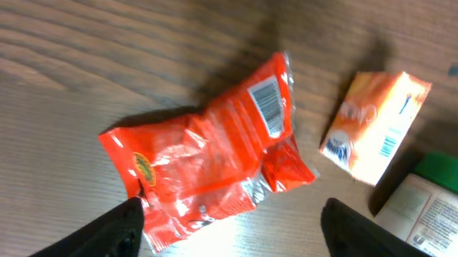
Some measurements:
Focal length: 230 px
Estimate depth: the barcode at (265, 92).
Roughly 154 mm
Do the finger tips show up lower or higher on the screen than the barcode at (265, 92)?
Lower
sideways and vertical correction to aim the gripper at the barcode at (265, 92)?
Right by 24 mm and up by 26 mm
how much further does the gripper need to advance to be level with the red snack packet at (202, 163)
Roughly 62 mm
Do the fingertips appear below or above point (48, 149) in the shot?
Below
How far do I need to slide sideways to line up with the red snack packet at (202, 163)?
Left by 18 mm
